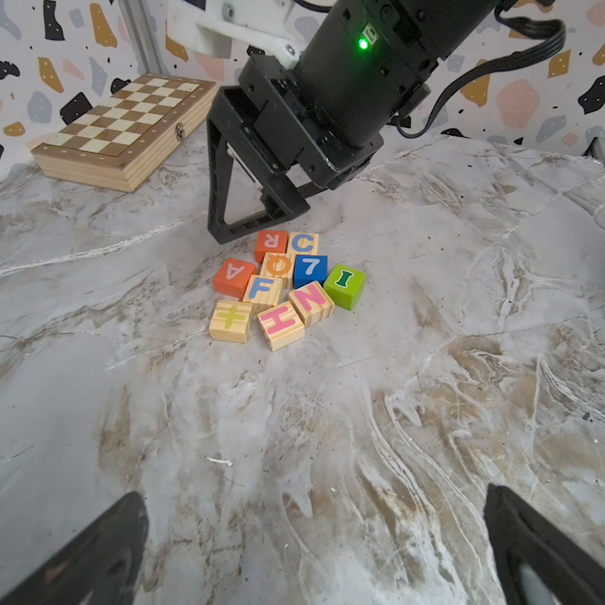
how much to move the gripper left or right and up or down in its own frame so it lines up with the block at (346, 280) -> It's 24mm right and 21mm down.
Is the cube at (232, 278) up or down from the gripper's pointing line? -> Move down.
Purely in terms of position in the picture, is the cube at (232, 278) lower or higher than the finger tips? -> In the picture, the cube at (232, 278) appears higher than the finger tips.
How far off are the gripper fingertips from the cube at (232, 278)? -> Estimated at 234mm.
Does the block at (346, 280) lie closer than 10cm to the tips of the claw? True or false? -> false
